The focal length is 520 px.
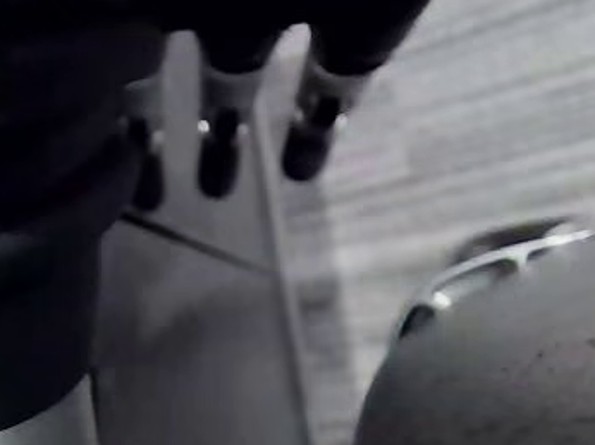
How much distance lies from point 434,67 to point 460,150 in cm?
9.0

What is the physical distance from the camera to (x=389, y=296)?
1.874 ft

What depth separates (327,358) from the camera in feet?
1.90

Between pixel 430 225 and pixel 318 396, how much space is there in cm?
21.5

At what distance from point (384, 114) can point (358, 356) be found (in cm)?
25.9

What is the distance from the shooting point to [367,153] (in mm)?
594

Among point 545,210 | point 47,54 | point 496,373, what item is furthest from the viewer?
point 545,210

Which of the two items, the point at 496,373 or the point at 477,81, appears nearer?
the point at 496,373

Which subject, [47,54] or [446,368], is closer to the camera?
[47,54]

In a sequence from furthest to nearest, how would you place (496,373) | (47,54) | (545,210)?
(545,210) > (496,373) > (47,54)

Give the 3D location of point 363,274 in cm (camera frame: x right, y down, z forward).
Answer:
(6.8, 5.6, 58.0)

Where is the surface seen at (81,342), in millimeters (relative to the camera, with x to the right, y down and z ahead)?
(-31, 17, 70)

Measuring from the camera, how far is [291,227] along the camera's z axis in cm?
60.5

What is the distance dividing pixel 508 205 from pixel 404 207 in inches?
3.58

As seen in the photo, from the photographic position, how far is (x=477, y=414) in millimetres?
68

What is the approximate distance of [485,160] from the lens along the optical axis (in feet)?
1.85

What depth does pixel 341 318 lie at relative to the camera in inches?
22.87

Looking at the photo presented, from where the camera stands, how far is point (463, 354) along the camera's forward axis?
0.08 m

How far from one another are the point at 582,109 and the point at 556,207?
0.09 metres

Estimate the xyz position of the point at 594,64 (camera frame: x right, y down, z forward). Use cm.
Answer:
(26.2, -14.2, 55.4)

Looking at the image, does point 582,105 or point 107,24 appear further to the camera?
point 582,105

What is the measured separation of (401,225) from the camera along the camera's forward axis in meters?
0.58

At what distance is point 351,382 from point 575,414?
525mm
